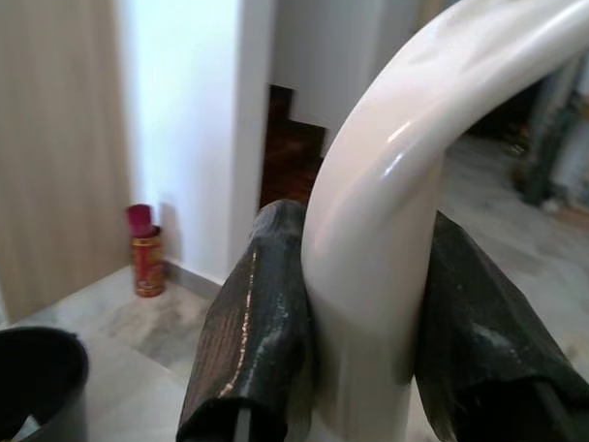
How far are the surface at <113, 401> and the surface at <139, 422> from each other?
9cm
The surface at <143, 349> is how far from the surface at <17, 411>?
30cm
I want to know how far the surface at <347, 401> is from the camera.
7cm
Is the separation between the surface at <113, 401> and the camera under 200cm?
yes
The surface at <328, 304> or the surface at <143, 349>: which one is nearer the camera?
the surface at <328, 304>
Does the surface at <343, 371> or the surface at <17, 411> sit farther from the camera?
the surface at <17, 411>
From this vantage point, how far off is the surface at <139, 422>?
93cm
